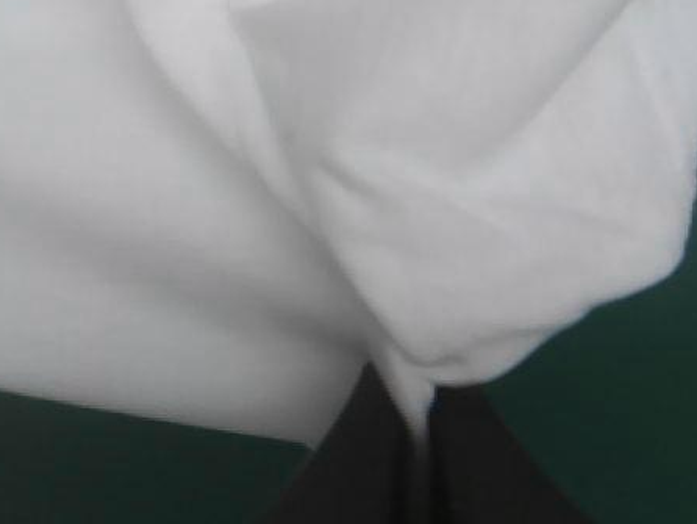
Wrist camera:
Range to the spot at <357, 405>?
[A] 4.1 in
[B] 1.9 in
A
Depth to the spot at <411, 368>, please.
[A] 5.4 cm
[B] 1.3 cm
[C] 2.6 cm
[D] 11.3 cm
D
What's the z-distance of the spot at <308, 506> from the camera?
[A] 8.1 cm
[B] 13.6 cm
A
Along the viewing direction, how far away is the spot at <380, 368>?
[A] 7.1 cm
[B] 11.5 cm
B
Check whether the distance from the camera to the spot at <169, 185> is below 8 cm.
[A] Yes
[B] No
B
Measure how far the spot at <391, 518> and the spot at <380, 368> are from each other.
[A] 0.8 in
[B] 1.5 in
B
